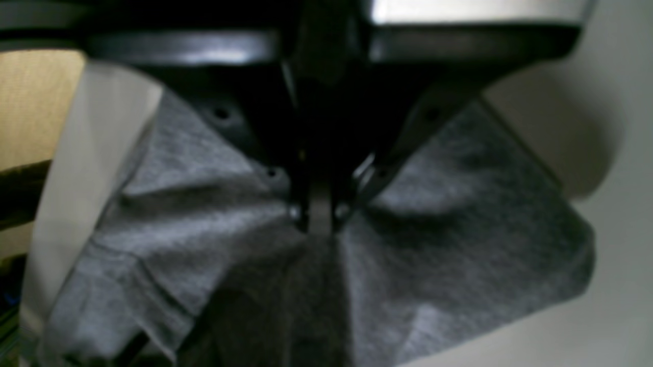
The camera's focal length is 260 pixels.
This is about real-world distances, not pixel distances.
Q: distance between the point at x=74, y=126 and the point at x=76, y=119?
0.4 cm

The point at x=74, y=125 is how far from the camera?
12.5 cm

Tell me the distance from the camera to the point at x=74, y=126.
12.5 cm

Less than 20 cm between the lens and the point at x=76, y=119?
Yep

